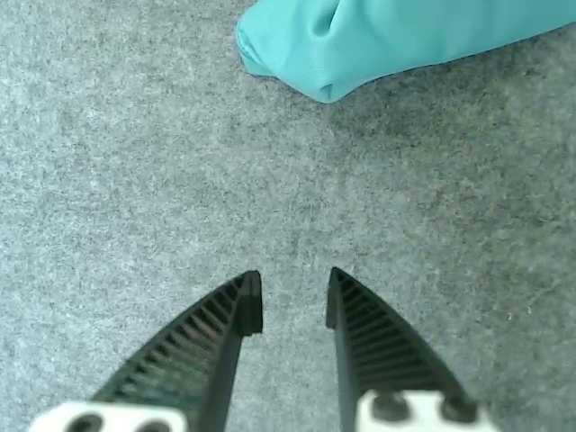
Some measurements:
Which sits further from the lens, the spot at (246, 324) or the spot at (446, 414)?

spot at (246, 324)

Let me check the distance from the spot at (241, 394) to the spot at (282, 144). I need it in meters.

0.168

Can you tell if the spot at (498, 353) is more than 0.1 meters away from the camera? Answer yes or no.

yes

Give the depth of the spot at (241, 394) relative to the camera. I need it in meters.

0.273

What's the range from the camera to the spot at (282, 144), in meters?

0.256

